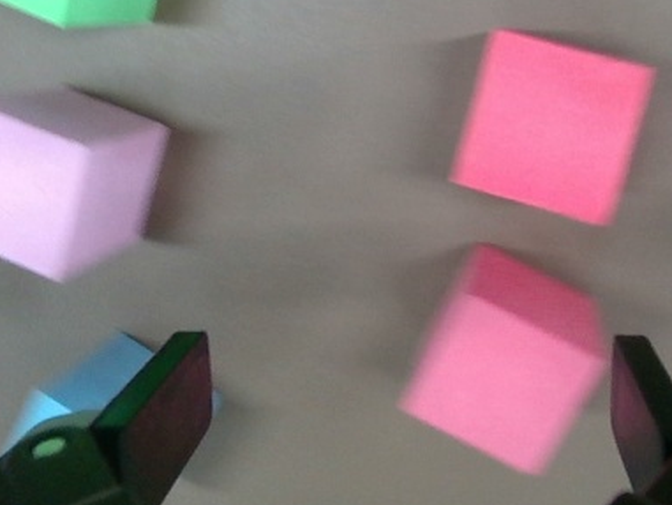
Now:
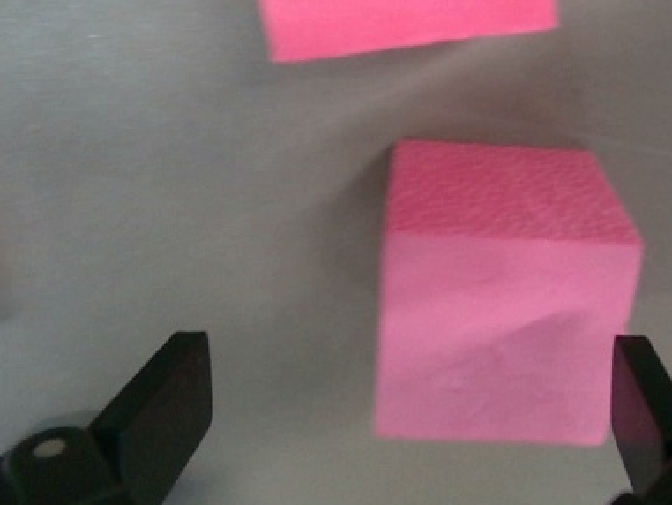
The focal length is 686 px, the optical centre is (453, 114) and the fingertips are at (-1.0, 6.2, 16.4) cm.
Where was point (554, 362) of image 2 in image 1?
[531, 409]
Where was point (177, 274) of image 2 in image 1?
[305, 264]
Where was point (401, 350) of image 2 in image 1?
[443, 365]
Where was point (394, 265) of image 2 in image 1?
[461, 313]
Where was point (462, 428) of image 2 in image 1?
[462, 429]
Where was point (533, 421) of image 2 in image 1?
[507, 440]
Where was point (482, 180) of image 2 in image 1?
[525, 288]
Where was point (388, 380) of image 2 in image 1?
[428, 380]
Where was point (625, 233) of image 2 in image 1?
[599, 352]
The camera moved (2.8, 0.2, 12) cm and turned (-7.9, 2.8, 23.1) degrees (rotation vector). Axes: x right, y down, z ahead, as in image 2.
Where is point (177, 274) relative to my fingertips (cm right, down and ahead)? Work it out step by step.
Match in image 1: (305, 264)
Lens distortion: small
Without the rotation = (305, 264) rotated by (7.9, -2.8, -23.1) degrees = (326, 222)
Parallax in x = 326 − 177 = 149 px
Pixels from centre = 326 − 453 = -127 px
Depth = (focal length × move right − pixels from centre × move ahead) ÷ parallax = (686 × 2.8 − (-127) × 12) ÷ 149 = (1920.8 − (-1524)) ÷ 149 = 3444.8 ÷ 149 = 23.1 cm
Right of the camera = (x − centre x) × depth ÷ focal length = (177 − 453) × 23.1 ÷ 686 = -9.3 cm
Down from the camera = (y − centre y) × depth ÷ focal length = (274 − 114) × 23.1 ÷ 686 = 5.4 cm
Offset = (right, down, depth) − fingertips = (-9.3, 5.4, 23.1) − (-1.0, 6.2, 16.4) = (-8.3, -0.8, 6.7) cm
Between the fingers? no
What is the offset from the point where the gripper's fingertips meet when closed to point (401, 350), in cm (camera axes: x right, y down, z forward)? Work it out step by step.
Match in image 1: (443, 365)
Lens distortion: small
Without the rotation = (443, 365) rotated by (7.9, -2.8, -23.1) degrees = (488, 256)
Parallax in y = 256 − 350 = -94 px
Pixels from centre = 256 − 114 = 142 px
Depth = (focal length × move down − pixels from centre × move ahead) ÷ parallax = (686 × 0.2 − 142 × 12) ÷ (-94) = (137.2 − 1704) ÷ (-94) = -1566.8 ÷ (-94) = 16.7 cm
Right of the camera = (x − centre x) × depth ÷ focal length = (401 − 453) × 16.7 ÷ 686 = -1.3 cm
Down from the camera = (y − centre y) × depth ÷ focal length = (350 − 114) × 16.7 ÷ 686 = 5.7 cm
Offset = (right, down, depth) − fingertips = (-1.3, 5.7, 16.7) − (-1.0, 6.2, 16.4) = (-0.3, -0.5, 0.3) cm
Between the fingers? yes
